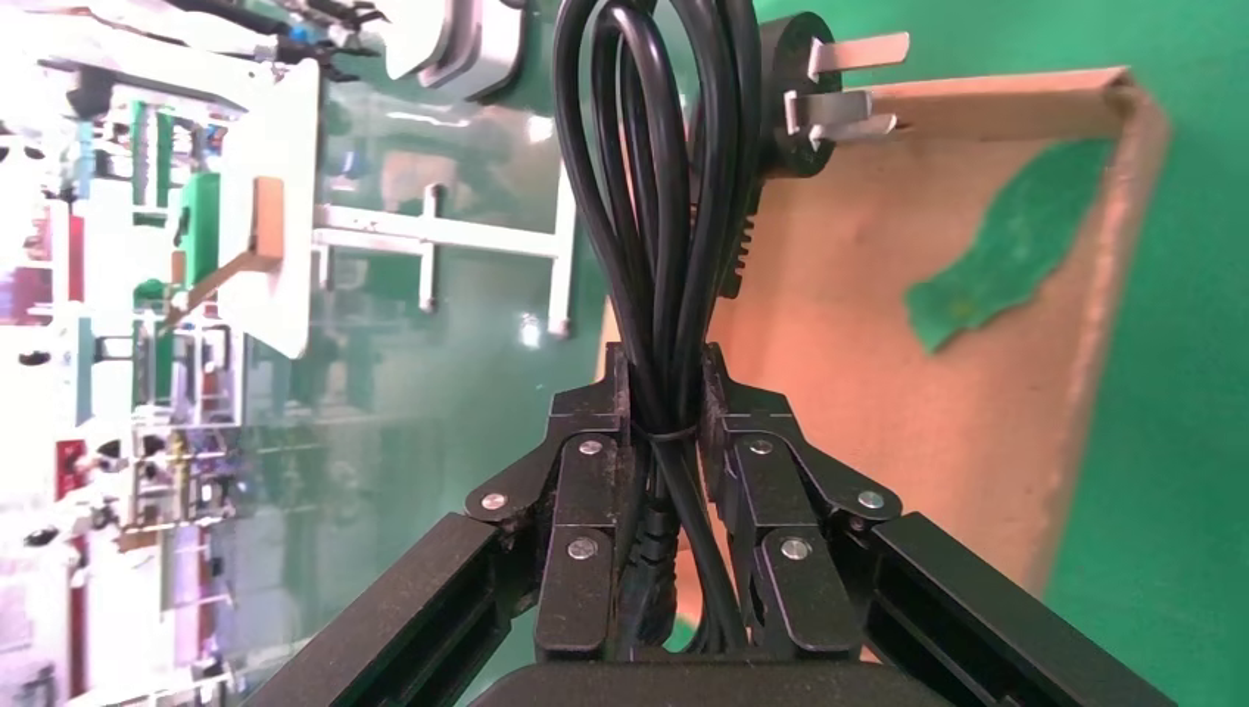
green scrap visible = YES.
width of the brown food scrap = Not in this picture.
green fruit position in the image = Not in view.
